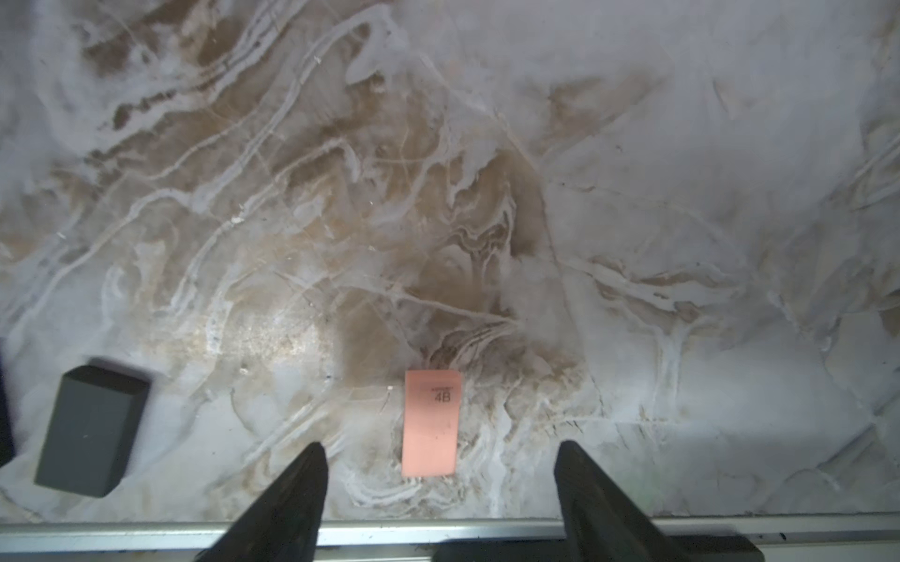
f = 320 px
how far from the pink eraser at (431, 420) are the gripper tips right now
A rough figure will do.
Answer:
Around 5 centimeters to the pink eraser at (431, 420).
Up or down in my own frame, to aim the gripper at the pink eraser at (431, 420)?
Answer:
Move the gripper down.
